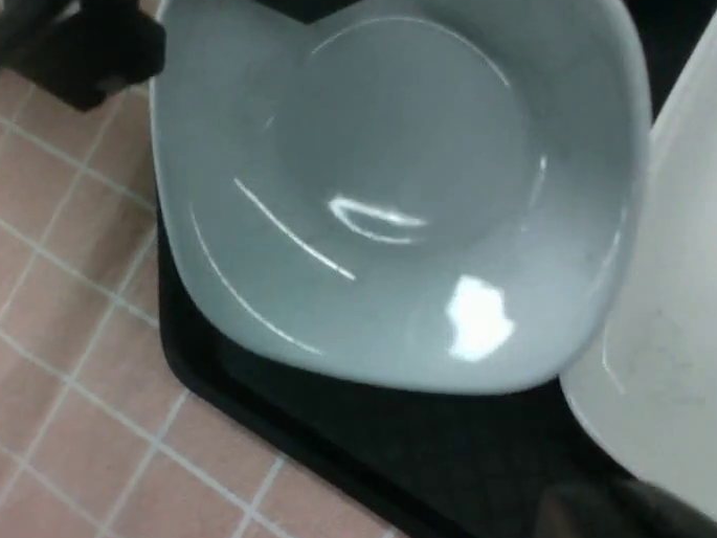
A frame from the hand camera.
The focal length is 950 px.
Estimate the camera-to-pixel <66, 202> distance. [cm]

39.7

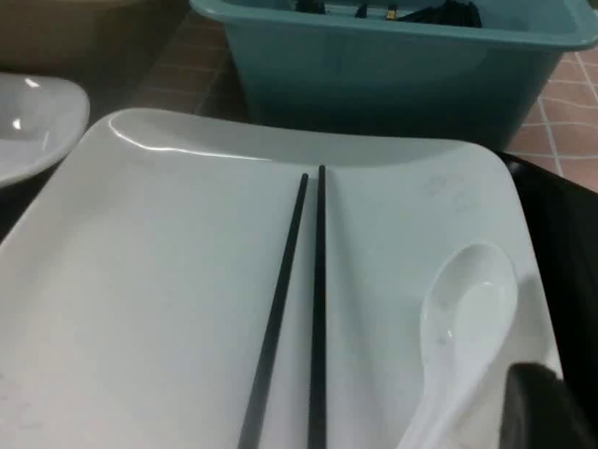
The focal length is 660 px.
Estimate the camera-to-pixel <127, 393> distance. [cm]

26.9

